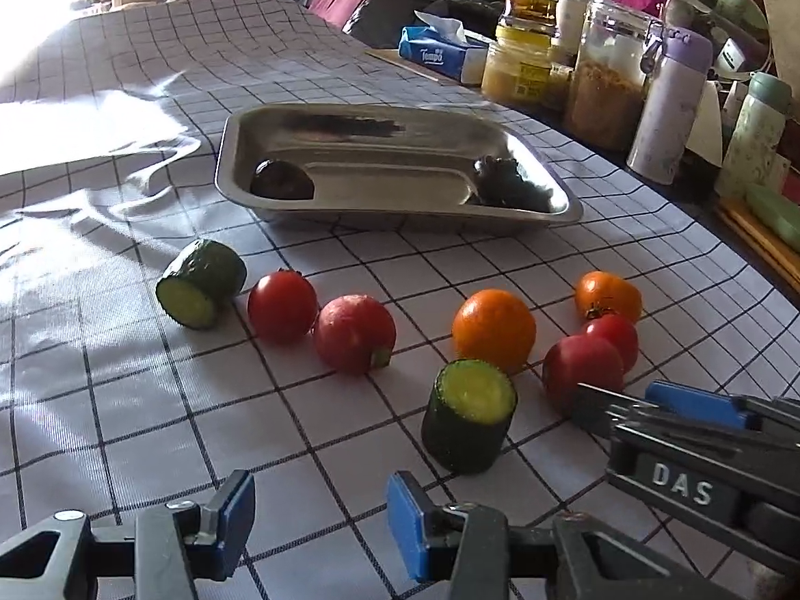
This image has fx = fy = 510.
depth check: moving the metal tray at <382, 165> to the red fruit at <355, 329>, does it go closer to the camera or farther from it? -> closer
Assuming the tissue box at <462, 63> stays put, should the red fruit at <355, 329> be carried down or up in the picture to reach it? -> up
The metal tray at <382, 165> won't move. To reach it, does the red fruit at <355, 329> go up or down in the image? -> up
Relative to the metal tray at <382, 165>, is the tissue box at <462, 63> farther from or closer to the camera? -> farther
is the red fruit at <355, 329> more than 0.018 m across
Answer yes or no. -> yes
